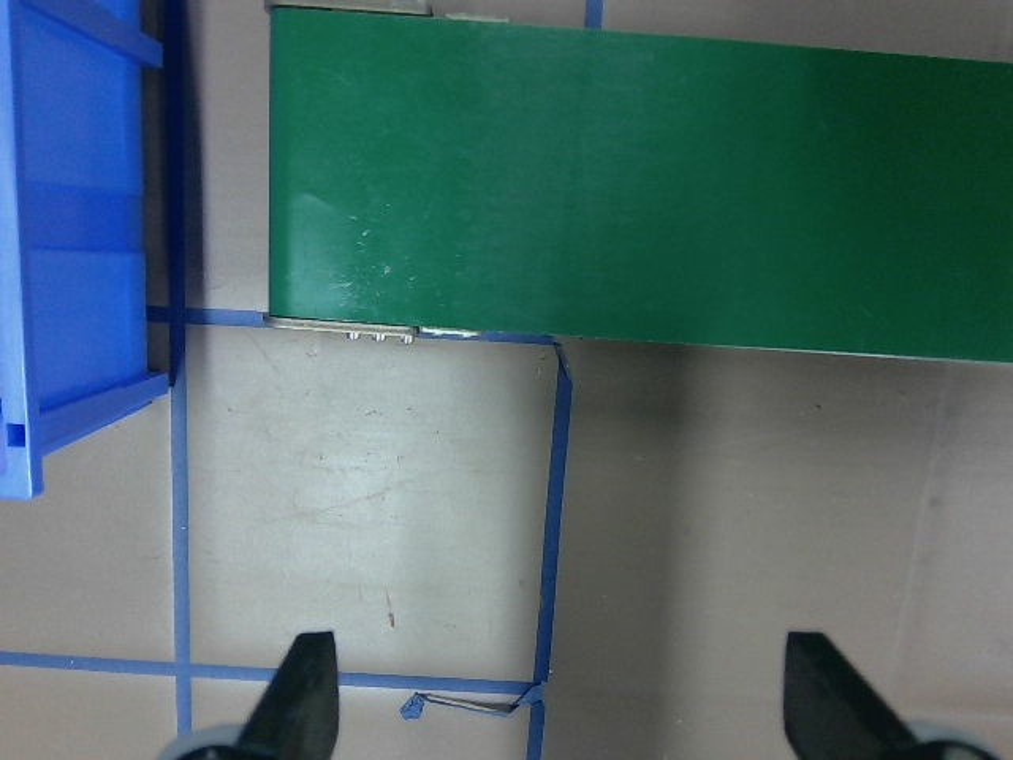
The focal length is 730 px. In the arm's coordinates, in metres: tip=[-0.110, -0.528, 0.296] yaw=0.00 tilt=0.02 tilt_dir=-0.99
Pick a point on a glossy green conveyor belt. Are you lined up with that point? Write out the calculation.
Glossy green conveyor belt: at (512, 178)
Going straight down, the gripper lands at: (527, 409)
Gap right in the picture ≈ -0.008 m
Gap up in the picture ≈ 0.132 m
Picture right, in the arm's axes = (cos(yaw), sin(yaw)) = (cos(0.00), sin(0.00)) = (1.000, 0.000)
Picture up, in the arm's axes = (-sin(yaw), cos(yaw)) = (0.000, 1.000)
Move = gap right · picture right + gap up · picture up = -0.008 · (1.000, 0.000) + 0.132 · (0.000, 1.000) = (-0.008, 0.132) m
New position = tip + move = (-0.110, -0.528) + (-0.008, 0.132) = (-0.118, -0.396) m
Distance to move = √((-0.008)² + 0.132²) = 0.132 m
Lined up (within 0.02 m)? 0.132 ≥ 0.02, so no
